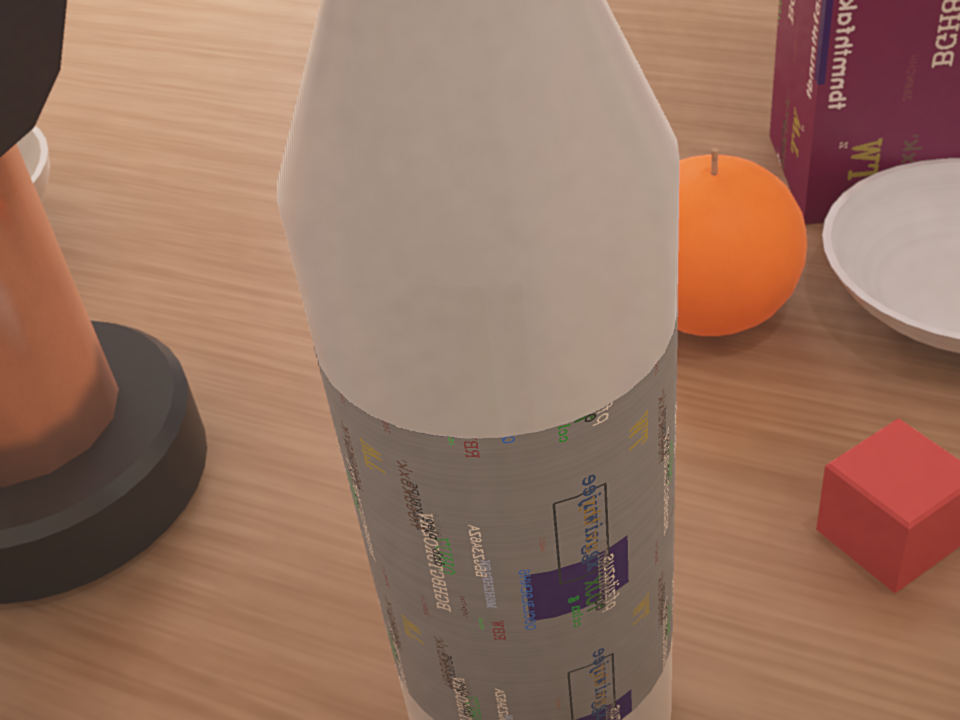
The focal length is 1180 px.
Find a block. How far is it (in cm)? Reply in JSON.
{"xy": [893, 504], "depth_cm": 34.6}
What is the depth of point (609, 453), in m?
0.230
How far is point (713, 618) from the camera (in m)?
0.362
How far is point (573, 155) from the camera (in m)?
0.192
